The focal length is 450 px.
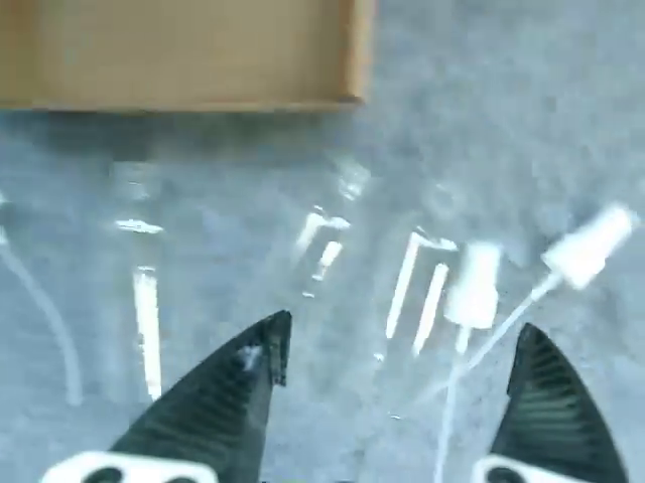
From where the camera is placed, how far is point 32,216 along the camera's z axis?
22.8 cm

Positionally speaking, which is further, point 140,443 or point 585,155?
point 585,155

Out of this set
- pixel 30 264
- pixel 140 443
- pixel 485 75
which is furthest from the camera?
pixel 30 264

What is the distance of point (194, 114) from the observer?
0.706 ft

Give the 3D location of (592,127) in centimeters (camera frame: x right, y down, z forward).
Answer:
(12.0, -5.4, 21.3)

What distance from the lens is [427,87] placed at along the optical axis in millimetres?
210

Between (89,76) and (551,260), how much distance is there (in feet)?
0.79

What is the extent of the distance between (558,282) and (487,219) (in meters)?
0.05

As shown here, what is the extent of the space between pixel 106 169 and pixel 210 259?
0.07 m

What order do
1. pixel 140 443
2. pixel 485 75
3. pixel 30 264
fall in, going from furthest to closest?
pixel 30 264 > pixel 485 75 > pixel 140 443

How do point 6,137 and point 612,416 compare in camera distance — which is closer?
point 6,137

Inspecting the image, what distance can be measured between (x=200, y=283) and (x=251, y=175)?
0.207 feet

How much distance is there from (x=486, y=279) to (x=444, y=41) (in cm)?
11.6

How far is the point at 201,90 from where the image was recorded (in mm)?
212

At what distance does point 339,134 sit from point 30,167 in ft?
0.50

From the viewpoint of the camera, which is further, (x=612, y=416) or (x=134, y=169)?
(x=612, y=416)

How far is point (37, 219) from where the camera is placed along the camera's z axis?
9.00 inches

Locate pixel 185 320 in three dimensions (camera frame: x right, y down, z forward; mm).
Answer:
(-79, 42, 242)

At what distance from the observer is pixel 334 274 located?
234 millimetres

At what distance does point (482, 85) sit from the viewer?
0.21 meters

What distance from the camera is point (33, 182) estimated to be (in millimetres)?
224

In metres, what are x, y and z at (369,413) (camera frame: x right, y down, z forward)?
(0.020, 0.096, 0.255)

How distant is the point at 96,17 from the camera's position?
0.21 metres
